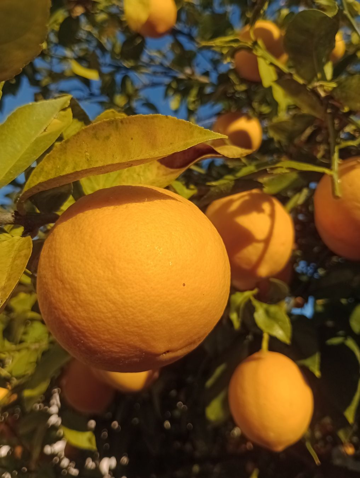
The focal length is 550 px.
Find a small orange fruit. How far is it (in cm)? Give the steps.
Pixel: (132, 278)
Edge pixels: (43, 313), (222, 242)
Size in pixels = √((222 − 43)² + (313 − 242)²) = 193 px
Physical size ≈ 7.9 cm
Distance = focal length × physical size / size in pixels = 550 × 7.9 / 193 = 22.5 cm
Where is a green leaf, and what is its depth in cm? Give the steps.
Pixel: (115, 149)
Edge pixels: (24, 185), (223, 135)
Size in pixels = √((223 − 24)² + (185 − 135)²) = 205 px
Physical size ≈ 7.8 cm
Distance = focal length × physical size / size in pixels = 550 × 7.8 / 205 = 20.9 cm
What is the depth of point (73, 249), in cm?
22.3
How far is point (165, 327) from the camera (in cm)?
22.5
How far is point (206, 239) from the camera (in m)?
0.24
